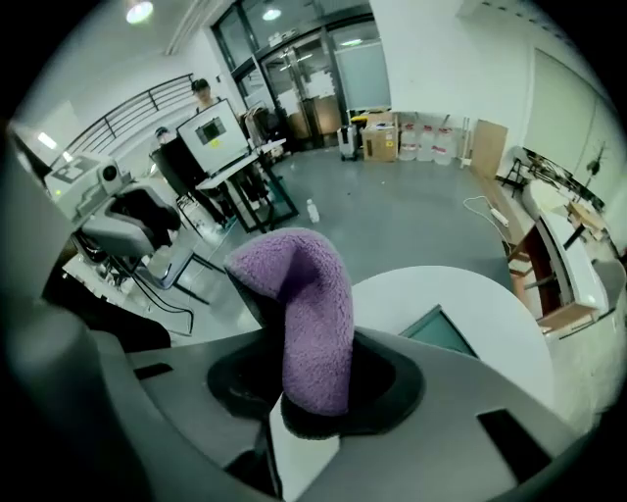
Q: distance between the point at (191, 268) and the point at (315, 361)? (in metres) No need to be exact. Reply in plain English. The segment joining the point at (191, 268) and the point at (315, 361) has a length of 2.25 metres.
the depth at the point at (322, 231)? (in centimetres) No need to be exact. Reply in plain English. Relative to the camera, the point at (322, 231) sits at a depth of 134 centimetres.
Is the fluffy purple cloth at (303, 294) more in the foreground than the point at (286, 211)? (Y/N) Y.
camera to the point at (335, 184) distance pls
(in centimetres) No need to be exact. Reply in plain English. The estimated depth of the point at (335, 184) from the camera is 181 centimetres.
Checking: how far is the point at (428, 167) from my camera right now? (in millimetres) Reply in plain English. Relative to the camera, the point at (428, 167) sits at a depth of 1609 millimetres.
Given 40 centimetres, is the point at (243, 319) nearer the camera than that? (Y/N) N.
